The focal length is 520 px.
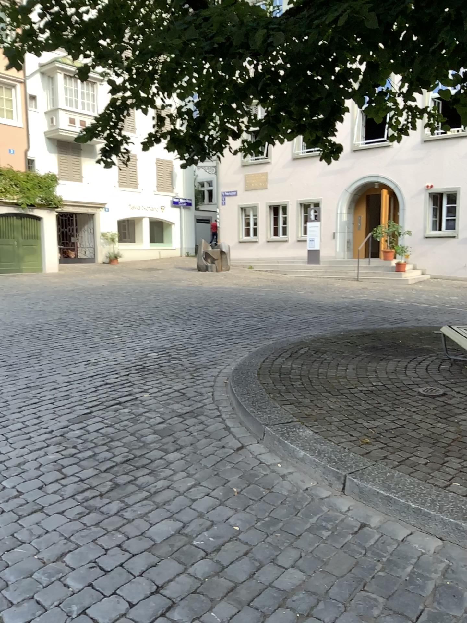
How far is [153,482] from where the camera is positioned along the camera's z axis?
3.01 meters

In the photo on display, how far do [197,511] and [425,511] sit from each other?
1141 millimetres

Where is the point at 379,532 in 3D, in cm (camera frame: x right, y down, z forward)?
(68, 105, 244)

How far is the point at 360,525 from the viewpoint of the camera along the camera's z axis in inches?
98.7

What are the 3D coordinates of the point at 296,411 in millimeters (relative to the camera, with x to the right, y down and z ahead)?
(473, 771, 3924)

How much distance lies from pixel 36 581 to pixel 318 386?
288cm

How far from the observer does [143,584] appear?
2145mm

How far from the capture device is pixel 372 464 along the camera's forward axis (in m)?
2.96

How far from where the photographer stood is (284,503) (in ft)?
8.97

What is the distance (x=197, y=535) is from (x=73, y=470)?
3.57 feet

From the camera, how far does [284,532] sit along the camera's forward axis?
2479mm

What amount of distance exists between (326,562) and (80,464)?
5.57ft

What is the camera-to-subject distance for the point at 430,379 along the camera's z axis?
4703 mm

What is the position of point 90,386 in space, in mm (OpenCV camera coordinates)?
(-1342, 717, 4801)

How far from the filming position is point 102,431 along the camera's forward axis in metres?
3.81

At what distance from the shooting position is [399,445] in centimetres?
326
